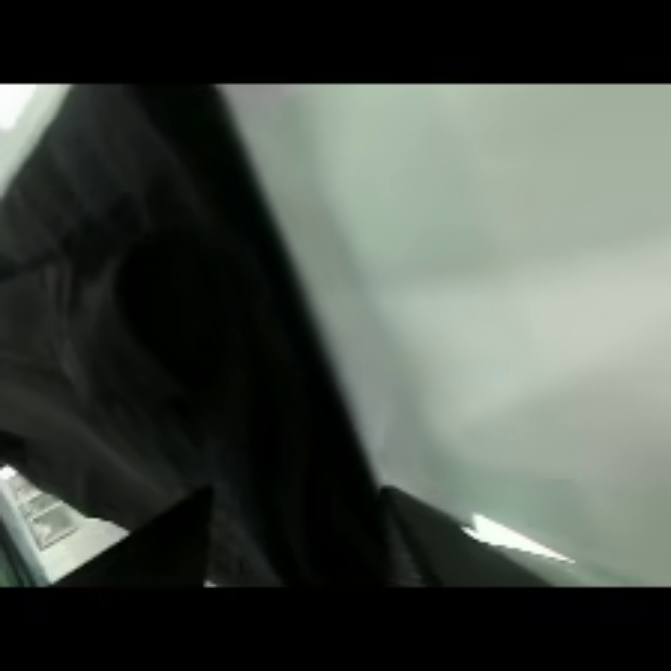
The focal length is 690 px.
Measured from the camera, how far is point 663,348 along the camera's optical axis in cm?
10.6

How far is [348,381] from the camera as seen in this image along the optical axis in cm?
17.4

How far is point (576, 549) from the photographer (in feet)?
0.458

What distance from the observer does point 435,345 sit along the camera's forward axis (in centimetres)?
14.4

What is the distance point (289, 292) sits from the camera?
17.7cm

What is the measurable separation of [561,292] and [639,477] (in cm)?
3.6

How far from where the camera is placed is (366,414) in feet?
0.571

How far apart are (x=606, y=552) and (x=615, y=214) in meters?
0.068

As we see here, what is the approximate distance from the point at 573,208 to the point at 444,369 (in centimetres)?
4.7

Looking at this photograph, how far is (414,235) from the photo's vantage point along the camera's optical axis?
135mm

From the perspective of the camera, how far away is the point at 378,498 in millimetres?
187

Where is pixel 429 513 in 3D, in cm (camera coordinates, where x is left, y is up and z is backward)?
(-3.4, -3.5, -17.1)

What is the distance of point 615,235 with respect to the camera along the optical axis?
0.341ft

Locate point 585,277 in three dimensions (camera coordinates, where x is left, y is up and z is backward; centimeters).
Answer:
(-4.7, 1.5, -11.1)

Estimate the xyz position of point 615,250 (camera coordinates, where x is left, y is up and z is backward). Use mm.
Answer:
(-49, 19, -105)

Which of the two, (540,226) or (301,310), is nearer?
(540,226)

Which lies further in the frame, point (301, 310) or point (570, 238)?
point (301, 310)

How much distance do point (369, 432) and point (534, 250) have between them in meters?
0.074

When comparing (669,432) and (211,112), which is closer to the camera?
(669,432)

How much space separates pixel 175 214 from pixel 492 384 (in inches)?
3.83
